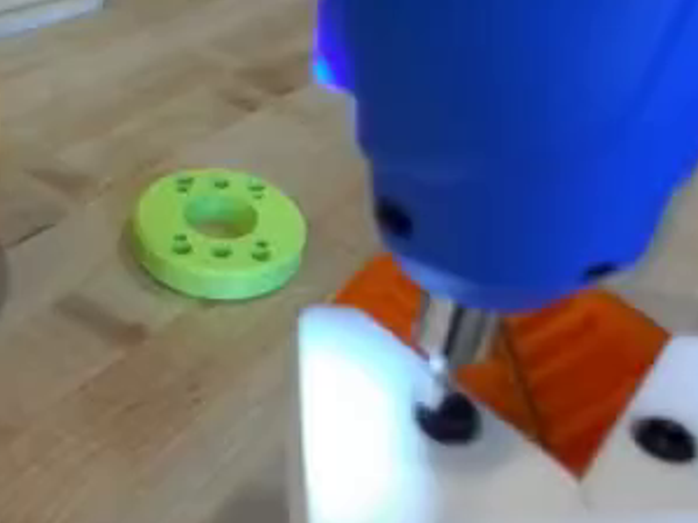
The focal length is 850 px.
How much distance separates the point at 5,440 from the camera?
32.7 centimetres

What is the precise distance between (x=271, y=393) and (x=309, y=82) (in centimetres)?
29.2

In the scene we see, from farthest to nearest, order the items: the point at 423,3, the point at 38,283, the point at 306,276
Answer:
the point at 306,276
the point at 38,283
the point at 423,3

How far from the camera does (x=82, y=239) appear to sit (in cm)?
42.6

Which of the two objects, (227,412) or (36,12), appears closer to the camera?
(227,412)

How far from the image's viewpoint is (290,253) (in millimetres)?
419

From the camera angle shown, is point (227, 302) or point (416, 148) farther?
point (227, 302)

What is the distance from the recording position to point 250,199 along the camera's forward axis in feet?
1.461

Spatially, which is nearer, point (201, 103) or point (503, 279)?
point (503, 279)

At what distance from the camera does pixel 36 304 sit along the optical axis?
385 millimetres

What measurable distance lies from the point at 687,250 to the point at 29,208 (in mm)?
380

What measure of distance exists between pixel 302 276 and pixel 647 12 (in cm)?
34.1

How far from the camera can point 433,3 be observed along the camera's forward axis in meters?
0.112

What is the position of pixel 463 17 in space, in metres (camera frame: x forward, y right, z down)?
(0.111, 0.015, -0.032)

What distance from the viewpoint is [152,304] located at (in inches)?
15.79

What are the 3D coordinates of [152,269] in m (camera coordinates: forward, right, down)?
(0.410, -0.096, 0.004)

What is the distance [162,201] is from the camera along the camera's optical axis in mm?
431

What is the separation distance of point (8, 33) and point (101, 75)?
0.280 feet

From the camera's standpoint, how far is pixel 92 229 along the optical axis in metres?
0.434

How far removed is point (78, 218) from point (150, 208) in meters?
0.045

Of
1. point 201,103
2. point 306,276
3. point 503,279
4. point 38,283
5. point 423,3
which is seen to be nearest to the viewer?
point 423,3

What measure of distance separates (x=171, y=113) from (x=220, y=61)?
85mm

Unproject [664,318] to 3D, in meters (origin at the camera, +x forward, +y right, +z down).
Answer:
(0.476, 0.166, 0.029)
